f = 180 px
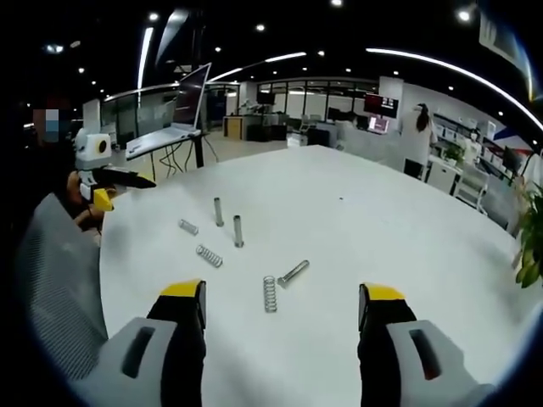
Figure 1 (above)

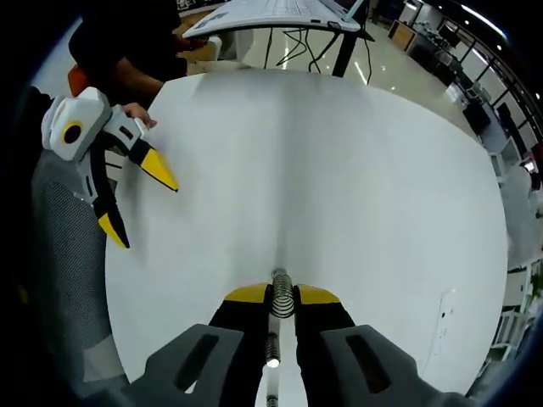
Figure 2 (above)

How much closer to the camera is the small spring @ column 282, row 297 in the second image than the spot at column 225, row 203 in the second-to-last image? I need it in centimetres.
32.0
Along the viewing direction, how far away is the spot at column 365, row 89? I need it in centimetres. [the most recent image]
29.4
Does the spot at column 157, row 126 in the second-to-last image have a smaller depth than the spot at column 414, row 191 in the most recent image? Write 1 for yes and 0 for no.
0
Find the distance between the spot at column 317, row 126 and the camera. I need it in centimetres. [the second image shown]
25.2
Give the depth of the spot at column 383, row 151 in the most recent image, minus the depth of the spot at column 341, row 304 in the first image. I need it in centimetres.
4.0
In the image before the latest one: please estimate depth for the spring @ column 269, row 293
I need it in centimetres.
22.4
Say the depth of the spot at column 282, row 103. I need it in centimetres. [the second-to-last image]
583.5
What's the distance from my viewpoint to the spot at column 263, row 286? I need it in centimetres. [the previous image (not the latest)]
23.5
